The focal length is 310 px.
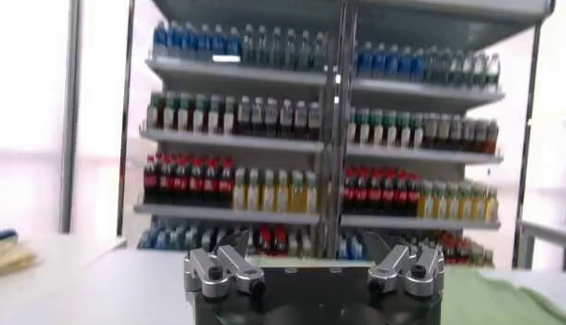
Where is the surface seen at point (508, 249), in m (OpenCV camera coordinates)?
(1.423, 0.545, 1.879)

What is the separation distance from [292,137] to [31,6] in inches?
62.66

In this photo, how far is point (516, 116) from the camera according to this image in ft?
5.973

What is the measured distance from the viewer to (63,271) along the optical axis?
0.500 metres

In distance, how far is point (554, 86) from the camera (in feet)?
6.480

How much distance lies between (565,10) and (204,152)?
2452 mm

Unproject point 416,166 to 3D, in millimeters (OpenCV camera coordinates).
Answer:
(571, 16, 1292)

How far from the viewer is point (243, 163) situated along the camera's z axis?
3.963ft

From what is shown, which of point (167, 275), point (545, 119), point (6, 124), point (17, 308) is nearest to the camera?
point (17, 308)

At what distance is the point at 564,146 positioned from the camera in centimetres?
199.4

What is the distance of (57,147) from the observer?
1668 mm

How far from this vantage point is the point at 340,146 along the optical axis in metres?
1.039

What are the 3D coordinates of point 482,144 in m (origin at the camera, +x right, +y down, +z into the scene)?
(0.777, -0.069, 1.164)

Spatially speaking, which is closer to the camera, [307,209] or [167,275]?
[167,275]

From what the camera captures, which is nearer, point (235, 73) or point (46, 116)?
point (235, 73)

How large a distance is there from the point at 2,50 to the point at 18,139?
18.03 inches

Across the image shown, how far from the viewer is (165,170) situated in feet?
3.422

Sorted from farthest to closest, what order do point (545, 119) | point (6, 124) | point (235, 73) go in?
1. point (545, 119)
2. point (6, 124)
3. point (235, 73)

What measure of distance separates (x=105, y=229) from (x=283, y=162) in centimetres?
125.2

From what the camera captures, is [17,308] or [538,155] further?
[538,155]

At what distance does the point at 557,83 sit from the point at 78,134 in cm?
299.9

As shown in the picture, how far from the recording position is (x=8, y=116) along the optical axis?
63.59 inches

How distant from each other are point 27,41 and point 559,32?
10.442 feet
